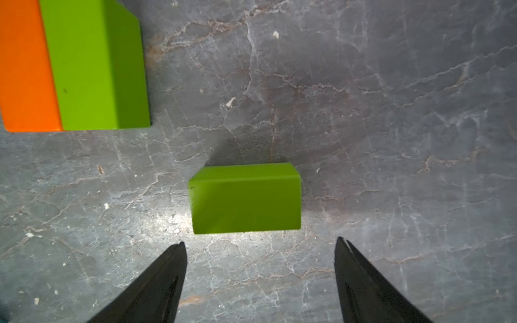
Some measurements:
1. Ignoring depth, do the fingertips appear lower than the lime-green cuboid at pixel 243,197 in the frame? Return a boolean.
True.
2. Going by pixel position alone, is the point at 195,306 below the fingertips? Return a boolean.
True.
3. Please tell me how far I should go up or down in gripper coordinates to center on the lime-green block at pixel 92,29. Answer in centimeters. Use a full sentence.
For the arm to point straight at the lime-green block at pixel 92,29, its up/down shift in the gripper's own frame is 10.0 cm up.
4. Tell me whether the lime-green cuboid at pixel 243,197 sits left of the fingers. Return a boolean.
true
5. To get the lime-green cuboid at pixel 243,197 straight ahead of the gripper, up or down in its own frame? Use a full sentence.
In the gripper's own frame, pointing straight at the lime-green cuboid at pixel 243,197 requires the gripper to move up.
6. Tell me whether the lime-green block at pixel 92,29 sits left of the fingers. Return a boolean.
true
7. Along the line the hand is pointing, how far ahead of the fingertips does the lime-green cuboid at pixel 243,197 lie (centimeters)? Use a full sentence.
The gripper's remaining advance to be level with the lime-green cuboid at pixel 243,197 is 1.7 cm.
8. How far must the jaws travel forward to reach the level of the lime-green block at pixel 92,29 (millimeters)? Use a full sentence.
In the pointing direction, the distance still to close between the jaws and the lime-green block at pixel 92,29 is 42 mm.
